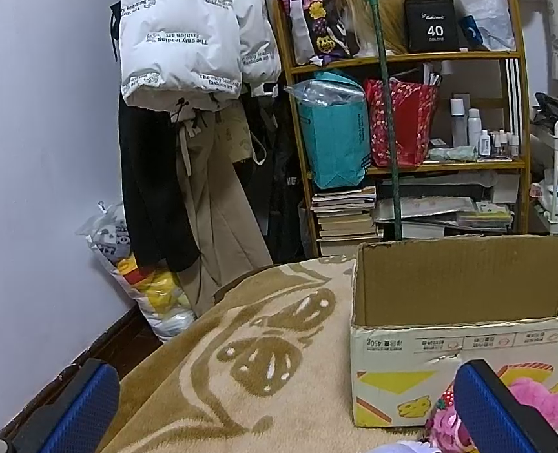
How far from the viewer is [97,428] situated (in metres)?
0.084

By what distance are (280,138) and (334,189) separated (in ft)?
0.879

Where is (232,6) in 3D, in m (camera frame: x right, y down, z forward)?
(-0.118, -0.551, 0.883)

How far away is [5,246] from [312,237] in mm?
916

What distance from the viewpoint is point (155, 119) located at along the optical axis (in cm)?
102.1

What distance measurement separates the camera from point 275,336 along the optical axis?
0.482 metres

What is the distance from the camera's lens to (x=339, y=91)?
1051mm

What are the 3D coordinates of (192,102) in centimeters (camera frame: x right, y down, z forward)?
(-21.9, -31.3, 95.7)

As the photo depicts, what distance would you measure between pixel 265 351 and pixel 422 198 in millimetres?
885

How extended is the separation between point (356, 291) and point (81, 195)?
104.8 cm

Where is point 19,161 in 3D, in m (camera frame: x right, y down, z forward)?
(-0.713, -0.190, 0.922)

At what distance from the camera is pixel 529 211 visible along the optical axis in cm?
104.7

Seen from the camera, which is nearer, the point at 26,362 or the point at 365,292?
the point at 365,292

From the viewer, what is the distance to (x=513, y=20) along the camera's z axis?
2.852 ft

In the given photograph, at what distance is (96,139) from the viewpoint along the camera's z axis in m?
1.161

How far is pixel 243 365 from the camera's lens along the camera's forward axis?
438 mm

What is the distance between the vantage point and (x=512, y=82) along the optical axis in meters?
1.090

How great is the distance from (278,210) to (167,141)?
0.431 m

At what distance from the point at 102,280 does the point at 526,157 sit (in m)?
1.353

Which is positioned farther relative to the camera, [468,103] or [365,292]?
[468,103]

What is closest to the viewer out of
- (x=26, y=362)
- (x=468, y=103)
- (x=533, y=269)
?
(x=533, y=269)

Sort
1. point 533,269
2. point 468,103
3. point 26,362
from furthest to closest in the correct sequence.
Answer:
1. point 468,103
2. point 26,362
3. point 533,269

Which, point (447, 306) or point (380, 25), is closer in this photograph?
point (447, 306)
